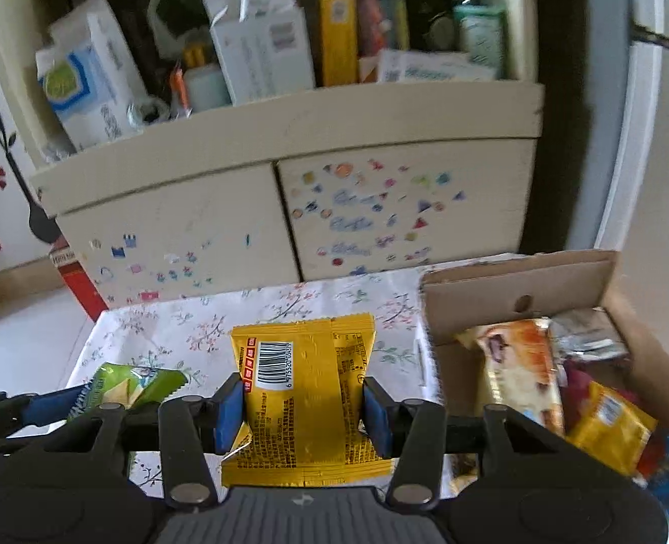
Looking at this photo, would you say pixel (623, 276) is nearer to the camera than the yellow pack near (309, 401)? (yes/no) no
Please give distance of the yellow pack near (309, 401) from the box near (516, 275). That's roughly 0.214 metres.
How far into the scene is the box near (516, 275), counting from the camera? Roughly 0.270 metres.
Range to pixel (131, 63)? It's 0.306 metres away.
Need to know if pixel (393, 30) is further from the camera than pixel (596, 282). (yes/no) yes
